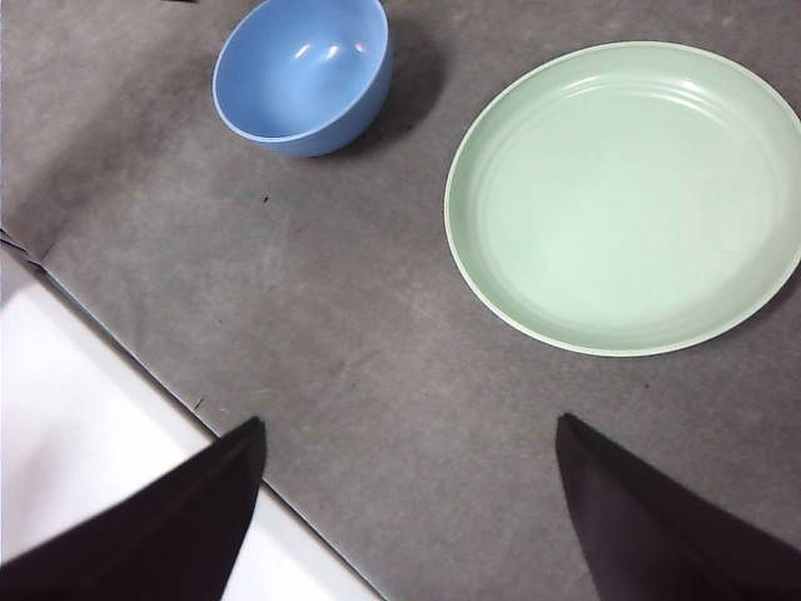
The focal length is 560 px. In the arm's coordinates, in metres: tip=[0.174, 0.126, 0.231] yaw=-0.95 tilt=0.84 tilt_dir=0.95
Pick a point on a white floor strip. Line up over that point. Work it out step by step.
White floor strip: at (89, 463)
Going straight down, the gripper lands at: (542, 502)
Offset right in the picture: about -0.314 m
Offset up in the picture: about 0.029 m
Picture right, in the arm's axes = (cos(yaw), sin(yaw)) = (cos(-0.95), sin(-0.95)) = (0.582, -0.813)
Picture up, in the arm's axes = (-sin(yaw), cos(yaw)) = (0.813, 0.582)
Move = offset right * picture right + offset up * picture up = -0.314 * (0.582, -0.813) + 0.029 * (0.813, 0.582) = (-0.159, 0.272) m
Goal = tip + move = (0.174, 0.126) + (-0.159, 0.272) = (0.015, 0.398) m
Length of the move = sqrt((-0.159)^2 + 0.272^2) = 0.315 m
Lined up to begin with (within 0.02 m)? 0.315 >= 0.02, so no
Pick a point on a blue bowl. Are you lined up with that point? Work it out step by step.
Blue bowl: at (303, 73)
Going straight down, the gripper lands at: (542, 502)
Offset right in the picture: about -0.160 m
Offset up in the picture: about 0.328 m
Picture right, in the arm's axes = (cos(yaw), sin(yaw)) = (cos(-0.95), sin(-0.95)) = (0.582, -0.813)
Picture up, in the arm's axes = (-sin(yaw), cos(yaw)) = (0.813, 0.582)
Move = offset right * picture right + offset up * picture up = -0.160 * (0.582, -0.813) + 0.328 * (0.813, 0.582) = (0.174, 0.321) m
Goal = tip + move = (0.174, 0.126) + (0.174, 0.321) = (0.348, 0.447) m
Length of the move = sqrt(0.174^2 + 0.321^2) = 0.365 m
Lined up (within 0.02 m)? 0.365 >= 0.02, so no
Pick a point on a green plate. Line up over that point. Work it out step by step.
Green plate: at (626, 193)
Going straight down, the gripper lands at: (542, 502)
Offset right in the picture: about 0.066 m
Offset up in the picture: about 0.178 m
Picture right, in the arm's axes = (cos(yaw), sin(yaw)) = (cos(-0.95), sin(-0.95)) = (0.582, -0.813)
Picture up, in the arm's axes = (-sin(yaw), cos(yaw)) = (0.813, 0.582)
Move = offset right * picture right + offset up * picture up = 0.066 * (0.582, -0.813) + 0.178 * (0.813, 0.582) = (0.183, 0.050) m
Goal = tip + move = (0.174, 0.126) + (0.183, 0.050) = (0.357, 0.176) m
Length of the move = sqrt(0.183^2 + 0.050^2) = 0.190 m
Lined up to begin with (within 0.02 m)? 0.190 >= 0.02, so no
